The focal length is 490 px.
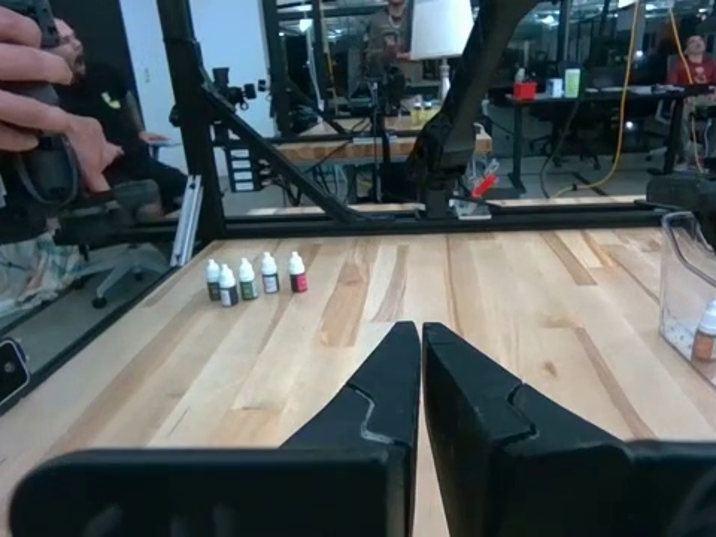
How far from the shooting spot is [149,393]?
0.419 metres

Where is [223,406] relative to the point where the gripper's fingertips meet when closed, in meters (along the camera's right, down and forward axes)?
(-0.122, 0.090, 0.284)

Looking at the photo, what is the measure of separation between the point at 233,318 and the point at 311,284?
109 mm

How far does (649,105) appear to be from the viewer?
3.361 metres

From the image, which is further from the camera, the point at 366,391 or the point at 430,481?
the point at 430,481

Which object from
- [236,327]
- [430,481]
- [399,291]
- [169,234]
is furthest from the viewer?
[169,234]

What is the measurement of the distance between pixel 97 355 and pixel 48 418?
94 mm

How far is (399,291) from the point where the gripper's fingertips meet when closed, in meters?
0.461

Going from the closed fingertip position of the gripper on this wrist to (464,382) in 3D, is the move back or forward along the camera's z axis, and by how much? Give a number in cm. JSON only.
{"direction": "back", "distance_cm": 3.1}

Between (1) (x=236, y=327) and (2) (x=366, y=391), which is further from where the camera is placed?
(1) (x=236, y=327)

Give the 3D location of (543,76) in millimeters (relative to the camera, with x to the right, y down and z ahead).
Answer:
(1247, -1285, 3240)

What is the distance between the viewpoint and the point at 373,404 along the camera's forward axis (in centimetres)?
7.0

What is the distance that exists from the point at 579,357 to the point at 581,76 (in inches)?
129.42

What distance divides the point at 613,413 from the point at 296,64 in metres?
2.628

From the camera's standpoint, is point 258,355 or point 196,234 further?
point 196,234

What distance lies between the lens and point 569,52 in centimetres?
320.0

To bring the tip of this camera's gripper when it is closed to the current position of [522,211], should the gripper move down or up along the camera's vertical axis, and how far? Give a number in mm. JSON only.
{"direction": "up", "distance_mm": 109}

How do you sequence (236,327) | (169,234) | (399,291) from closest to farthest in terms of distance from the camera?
(236,327)
(399,291)
(169,234)

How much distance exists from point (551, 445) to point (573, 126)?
3.798 meters

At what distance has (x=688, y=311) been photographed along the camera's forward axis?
1.332 feet

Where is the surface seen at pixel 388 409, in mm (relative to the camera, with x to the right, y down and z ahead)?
(4, 20, 69)

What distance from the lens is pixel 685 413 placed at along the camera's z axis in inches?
13.21

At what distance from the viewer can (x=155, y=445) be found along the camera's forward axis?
35.7 cm

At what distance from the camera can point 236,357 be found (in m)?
0.460

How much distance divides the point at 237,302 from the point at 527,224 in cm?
43.6

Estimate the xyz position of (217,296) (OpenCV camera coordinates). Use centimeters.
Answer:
(-16.4, 3.2, 58.5)

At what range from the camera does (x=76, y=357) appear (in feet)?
1.593
